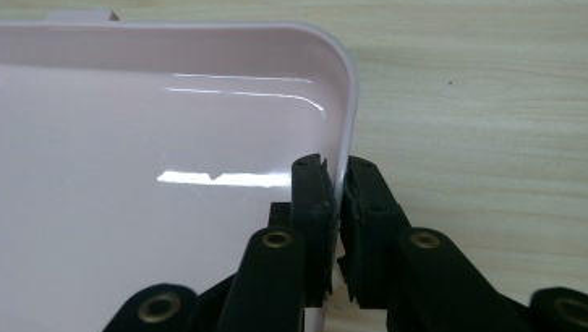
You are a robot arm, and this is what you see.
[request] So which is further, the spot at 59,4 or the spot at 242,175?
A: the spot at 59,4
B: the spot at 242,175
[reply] A
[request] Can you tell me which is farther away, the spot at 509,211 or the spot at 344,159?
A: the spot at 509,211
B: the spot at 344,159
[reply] A
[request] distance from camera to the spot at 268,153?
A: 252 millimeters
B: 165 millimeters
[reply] B
